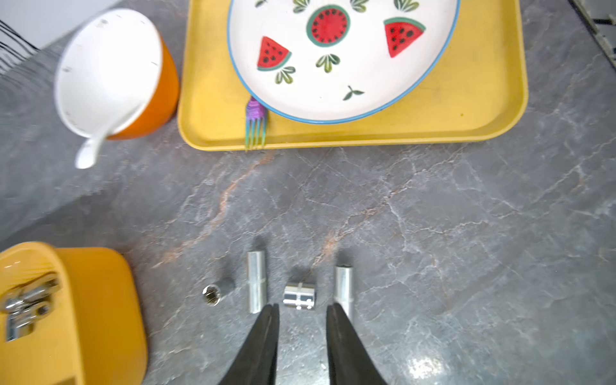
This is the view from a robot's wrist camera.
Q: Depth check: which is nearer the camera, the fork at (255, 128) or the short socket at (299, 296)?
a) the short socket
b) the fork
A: a) the short socket
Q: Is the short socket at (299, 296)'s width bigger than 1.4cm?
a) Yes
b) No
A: a) Yes
